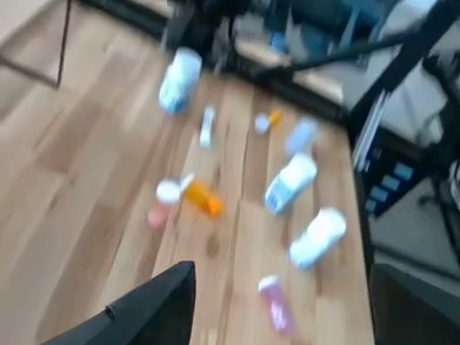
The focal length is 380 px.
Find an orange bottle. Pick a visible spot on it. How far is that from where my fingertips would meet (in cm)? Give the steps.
Where the fingertips would meet: at (290, 281), depth ~ 11.0 cm
Orange bottle: at (197, 192), depth ~ 51.9 cm
Ahead = object depth - fingertip depth = 51.9 - 11.0 = 40.9 cm
Right of the fingertips ~ -8.9 cm
Down from the fingertips ~ -5.0 cm
Straight-line distance = sqrt(ahead**2 + right**2 + down**2) = sqrt(40.9**2 + (-8.9)**2 + (-5.0)**2) = 42.2 cm
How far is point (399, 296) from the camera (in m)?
0.09
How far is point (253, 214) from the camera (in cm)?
56.6
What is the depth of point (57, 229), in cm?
41.8
